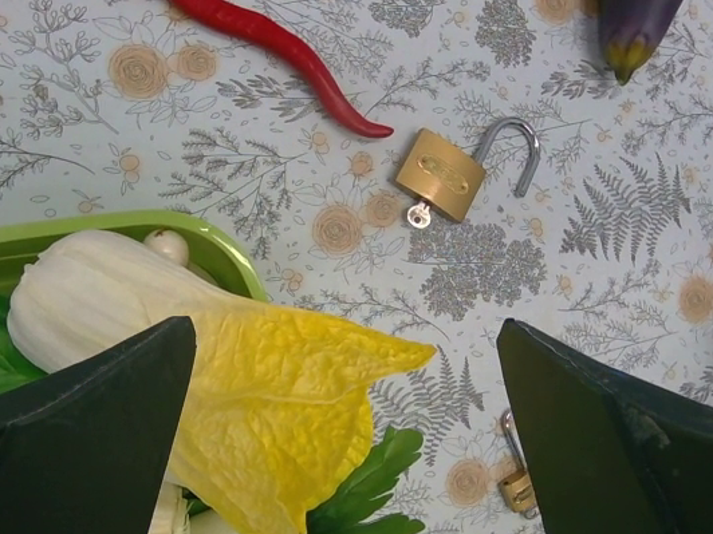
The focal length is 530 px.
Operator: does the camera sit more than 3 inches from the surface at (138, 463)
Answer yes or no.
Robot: Yes
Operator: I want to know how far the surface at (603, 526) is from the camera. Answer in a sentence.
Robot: The estimated depth of the surface at (603, 526) from the camera is 3.6 inches.
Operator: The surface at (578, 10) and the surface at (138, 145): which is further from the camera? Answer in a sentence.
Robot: Given the surface at (578, 10) and the surface at (138, 145), the farther one from the lens is the surface at (578, 10).
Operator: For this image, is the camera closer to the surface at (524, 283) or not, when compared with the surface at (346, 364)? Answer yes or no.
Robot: No
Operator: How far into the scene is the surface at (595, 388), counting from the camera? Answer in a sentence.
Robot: The distance between the lens and the surface at (595, 388) is 3.7 inches.
